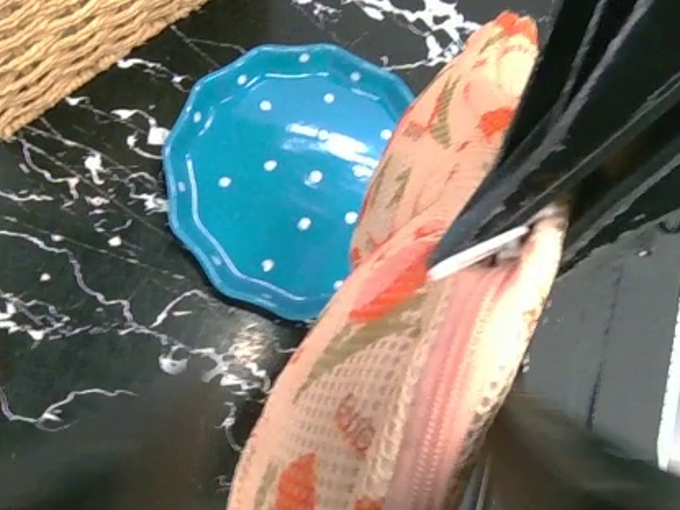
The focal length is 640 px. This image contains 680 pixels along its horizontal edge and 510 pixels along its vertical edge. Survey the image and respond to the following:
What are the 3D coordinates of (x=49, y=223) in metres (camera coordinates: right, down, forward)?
(-0.188, -0.020, 0.419)

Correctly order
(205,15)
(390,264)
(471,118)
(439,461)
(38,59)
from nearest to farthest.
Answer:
(439,461) < (390,264) < (471,118) < (38,59) < (205,15)

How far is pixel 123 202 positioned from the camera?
1.418 ft

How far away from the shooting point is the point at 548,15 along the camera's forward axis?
53.9cm

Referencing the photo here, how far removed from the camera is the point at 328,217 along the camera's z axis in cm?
44.8

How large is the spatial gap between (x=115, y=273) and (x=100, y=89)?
0.424 feet

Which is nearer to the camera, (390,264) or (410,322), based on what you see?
(410,322)

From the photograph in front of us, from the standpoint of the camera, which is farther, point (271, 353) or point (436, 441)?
point (271, 353)

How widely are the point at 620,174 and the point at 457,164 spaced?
65mm

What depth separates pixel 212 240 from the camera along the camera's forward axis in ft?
1.399

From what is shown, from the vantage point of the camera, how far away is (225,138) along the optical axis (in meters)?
0.445

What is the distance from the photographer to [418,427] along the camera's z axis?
10.6 centimetres

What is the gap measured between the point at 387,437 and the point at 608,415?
416 mm

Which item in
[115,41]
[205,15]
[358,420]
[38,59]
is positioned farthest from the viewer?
[205,15]

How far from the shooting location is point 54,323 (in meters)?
0.405

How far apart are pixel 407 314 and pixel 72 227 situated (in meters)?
0.353

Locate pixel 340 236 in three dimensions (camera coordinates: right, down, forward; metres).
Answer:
(0.000, -0.012, 0.446)

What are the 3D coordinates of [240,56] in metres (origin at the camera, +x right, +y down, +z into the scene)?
(-0.072, -0.143, 0.473)

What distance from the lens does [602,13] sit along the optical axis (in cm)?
12.4

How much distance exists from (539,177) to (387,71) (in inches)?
14.59

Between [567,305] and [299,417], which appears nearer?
[299,417]

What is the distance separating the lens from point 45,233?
418 millimetres
